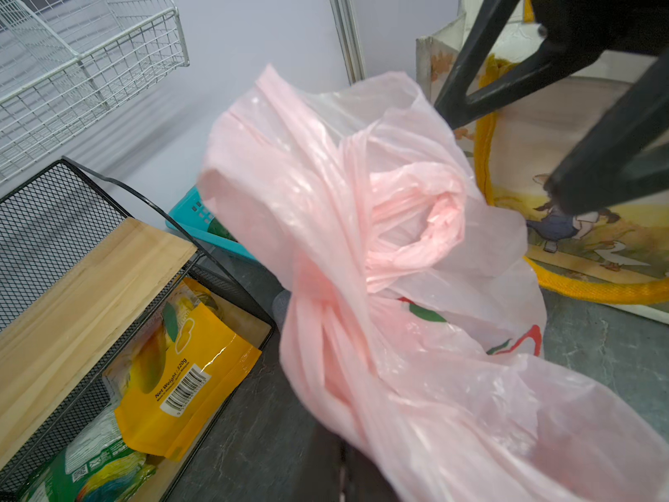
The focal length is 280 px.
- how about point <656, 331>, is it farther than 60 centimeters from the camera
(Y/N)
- N
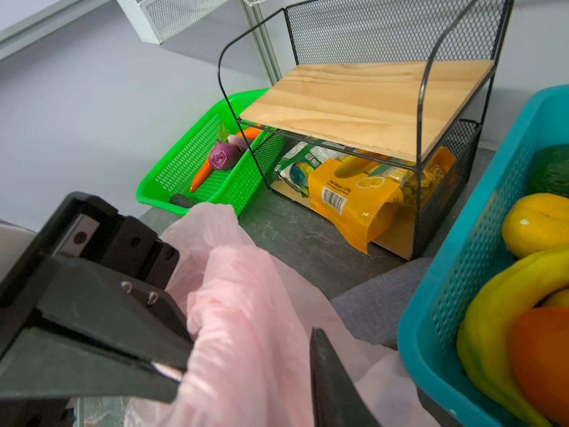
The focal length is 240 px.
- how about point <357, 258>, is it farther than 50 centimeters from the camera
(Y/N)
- N
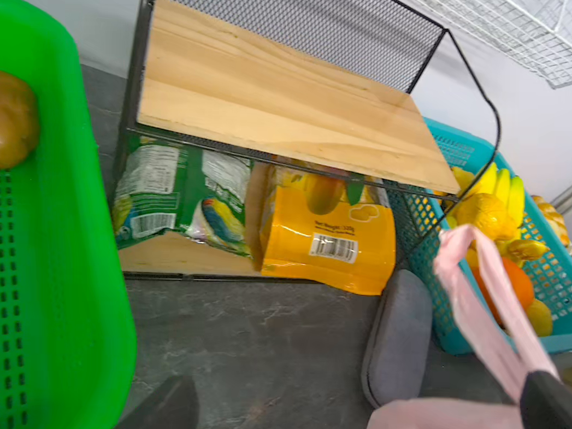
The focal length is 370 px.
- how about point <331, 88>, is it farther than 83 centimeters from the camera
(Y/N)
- N
